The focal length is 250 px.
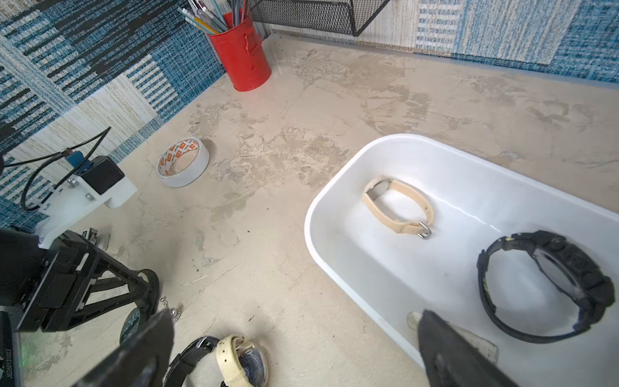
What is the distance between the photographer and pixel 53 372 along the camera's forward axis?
0.294m

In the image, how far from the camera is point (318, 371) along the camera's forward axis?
23.6 cm

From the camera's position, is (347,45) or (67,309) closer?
(67,309)

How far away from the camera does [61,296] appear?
0.201 meters

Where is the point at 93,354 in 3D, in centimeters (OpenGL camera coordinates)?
(-26.4, -18.4, -29.4)

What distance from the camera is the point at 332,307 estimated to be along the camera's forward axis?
0.862ft

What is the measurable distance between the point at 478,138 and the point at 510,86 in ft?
0.344

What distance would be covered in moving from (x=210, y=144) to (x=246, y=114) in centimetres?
9.0

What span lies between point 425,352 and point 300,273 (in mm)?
202

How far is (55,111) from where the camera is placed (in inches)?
18.33

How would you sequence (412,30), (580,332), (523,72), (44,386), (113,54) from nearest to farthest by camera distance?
(580,332) → (44,386) → (523,72) → (412,30) → (113,54)

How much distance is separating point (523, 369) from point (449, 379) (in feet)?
0.601

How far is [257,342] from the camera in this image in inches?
10.27

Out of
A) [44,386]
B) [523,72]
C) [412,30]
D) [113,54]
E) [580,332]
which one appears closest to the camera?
[580,332]

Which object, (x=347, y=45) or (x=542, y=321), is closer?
(x=542, y=321)

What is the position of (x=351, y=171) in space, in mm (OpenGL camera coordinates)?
(45, 22, -273)

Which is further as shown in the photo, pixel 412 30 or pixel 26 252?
pixel 412 30

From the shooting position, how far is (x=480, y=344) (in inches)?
6.81

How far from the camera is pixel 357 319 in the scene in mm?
251

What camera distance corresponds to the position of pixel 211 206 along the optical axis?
1.236 feet

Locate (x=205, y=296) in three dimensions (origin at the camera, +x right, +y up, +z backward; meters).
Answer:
(-0.128, -0.117, -0.301)

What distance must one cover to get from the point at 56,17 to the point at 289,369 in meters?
0.655

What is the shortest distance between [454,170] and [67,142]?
27.94 inches
